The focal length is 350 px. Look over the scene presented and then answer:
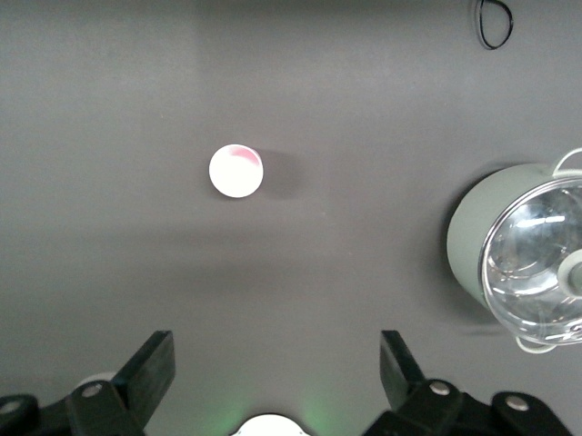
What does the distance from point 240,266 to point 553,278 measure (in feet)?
1.688

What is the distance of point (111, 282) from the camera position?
62.7cm

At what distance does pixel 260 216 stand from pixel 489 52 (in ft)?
1.450

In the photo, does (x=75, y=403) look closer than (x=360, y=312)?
Yes

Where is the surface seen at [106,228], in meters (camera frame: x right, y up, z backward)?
(-0.321, -0.016, -0.602)

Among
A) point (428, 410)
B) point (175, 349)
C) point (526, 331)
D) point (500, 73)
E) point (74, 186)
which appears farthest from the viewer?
point (175, 349)

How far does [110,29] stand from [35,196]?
0.988 ft

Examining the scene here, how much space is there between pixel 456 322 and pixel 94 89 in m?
0.736

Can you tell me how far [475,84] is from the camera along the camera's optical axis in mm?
547

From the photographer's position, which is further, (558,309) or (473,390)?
(473,390)

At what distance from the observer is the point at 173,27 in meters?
0.527

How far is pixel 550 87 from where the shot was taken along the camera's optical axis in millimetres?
547

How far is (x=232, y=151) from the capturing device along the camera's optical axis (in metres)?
0.545

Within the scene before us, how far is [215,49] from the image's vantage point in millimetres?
535

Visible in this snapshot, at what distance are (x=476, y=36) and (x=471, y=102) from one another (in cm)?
9.5

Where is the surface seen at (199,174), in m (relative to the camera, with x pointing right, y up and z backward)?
(-0.155, 0.074, -0.581)

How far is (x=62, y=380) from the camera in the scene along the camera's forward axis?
67.6cm

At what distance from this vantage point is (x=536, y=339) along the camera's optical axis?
0.503 metres

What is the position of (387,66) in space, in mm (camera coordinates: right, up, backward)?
(146, 236, -541)

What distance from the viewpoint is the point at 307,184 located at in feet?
1.922

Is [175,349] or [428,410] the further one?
[175,349]

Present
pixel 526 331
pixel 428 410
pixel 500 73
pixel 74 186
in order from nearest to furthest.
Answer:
pixel 428 410
pixel 526 331
pixel 500 73
pixel 74 186

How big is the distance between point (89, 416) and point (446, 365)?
2.334 feet
